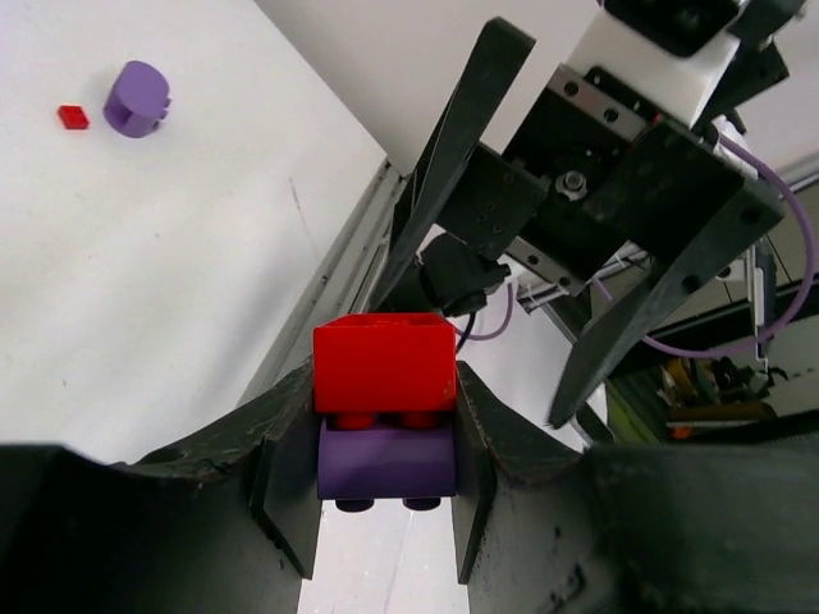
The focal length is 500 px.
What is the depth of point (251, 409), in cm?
9.9
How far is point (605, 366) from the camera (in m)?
0.204
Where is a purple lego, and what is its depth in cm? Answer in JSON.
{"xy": [135, 109], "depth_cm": 41.7}
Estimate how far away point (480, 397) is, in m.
0.108
